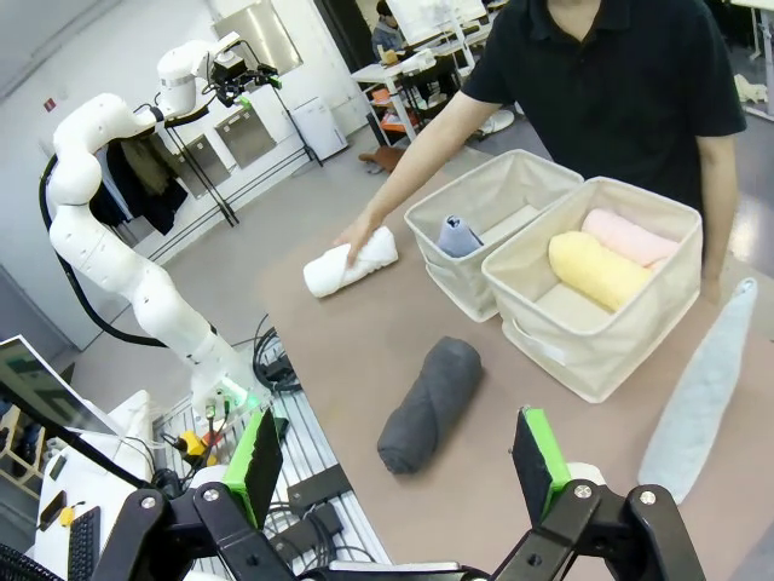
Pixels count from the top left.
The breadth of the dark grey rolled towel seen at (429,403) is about 8.1 centimetres.
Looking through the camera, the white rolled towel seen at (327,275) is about 93.6 centimetres away.
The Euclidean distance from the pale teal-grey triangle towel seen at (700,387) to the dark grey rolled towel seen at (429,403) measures 34.3 centimetres.
